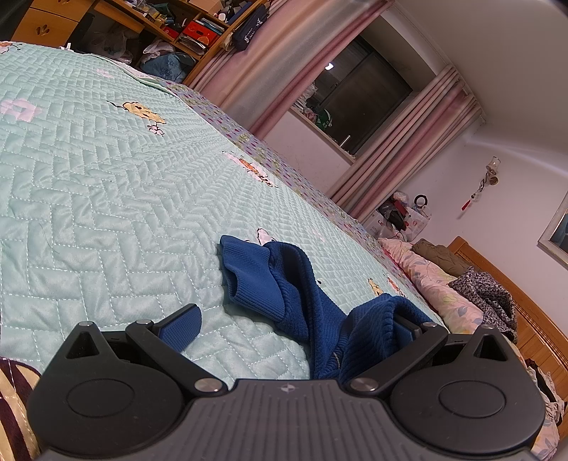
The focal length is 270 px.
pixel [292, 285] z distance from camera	22 cm.
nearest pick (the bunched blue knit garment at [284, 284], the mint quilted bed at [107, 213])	The mint quilted bed.
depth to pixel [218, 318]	15 cm.
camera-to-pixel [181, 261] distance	17 cm.
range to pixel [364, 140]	271 cm.
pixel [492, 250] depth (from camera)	159 cm.
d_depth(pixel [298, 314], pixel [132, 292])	8 cm.
